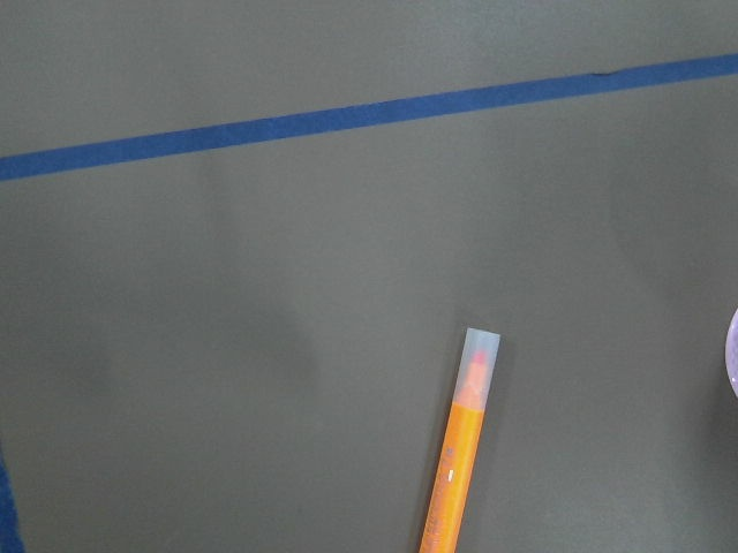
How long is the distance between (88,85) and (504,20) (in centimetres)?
19.3

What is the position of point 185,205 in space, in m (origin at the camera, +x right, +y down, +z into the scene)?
(-0.083, -0.033, 0.240)

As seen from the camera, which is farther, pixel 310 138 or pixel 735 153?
pixel 735 153

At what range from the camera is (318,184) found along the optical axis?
0.25 m

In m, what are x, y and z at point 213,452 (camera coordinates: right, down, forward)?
(-0.071, 0.079, 0.244)

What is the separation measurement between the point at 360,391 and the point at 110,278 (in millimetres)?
124

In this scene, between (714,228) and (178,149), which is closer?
(178,149)

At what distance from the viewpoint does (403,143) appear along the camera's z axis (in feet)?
0.82

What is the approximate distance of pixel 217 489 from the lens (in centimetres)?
24.5

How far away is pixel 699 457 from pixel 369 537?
0.17 metres

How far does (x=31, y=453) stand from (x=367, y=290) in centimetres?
16.5

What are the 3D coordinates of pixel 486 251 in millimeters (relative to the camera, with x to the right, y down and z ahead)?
(56, -13, 256)

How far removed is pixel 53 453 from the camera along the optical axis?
0.775 ft

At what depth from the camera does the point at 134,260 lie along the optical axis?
23.8cm

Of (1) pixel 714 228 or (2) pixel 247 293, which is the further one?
(1) pixel 714 228

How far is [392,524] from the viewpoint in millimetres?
254

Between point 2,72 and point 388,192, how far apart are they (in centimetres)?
17.6

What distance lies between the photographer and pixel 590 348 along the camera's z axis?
26.3 centimetres

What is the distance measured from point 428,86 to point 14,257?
0.20 meters

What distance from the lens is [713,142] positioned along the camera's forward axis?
26.8 centimetres

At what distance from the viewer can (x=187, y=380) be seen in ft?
0.79
